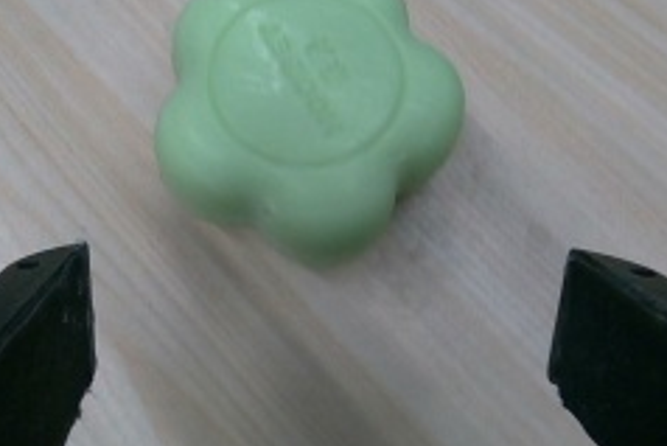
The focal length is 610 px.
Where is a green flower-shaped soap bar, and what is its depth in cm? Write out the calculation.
Location: (309, 116)
Edge pixels: (187, 5), (404, 192)
Apparent size = sqrt((404 - 187)^2 + (192 - 5)^2) = 286 px
True size ≈ 6.0 cm
Distance from the camera = focal length * true size / apparent size = 610 * 6.0 / 286 = 12.8 cm
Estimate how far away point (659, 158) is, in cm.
15.3
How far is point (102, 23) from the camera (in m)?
0.164
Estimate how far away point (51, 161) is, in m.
0.155
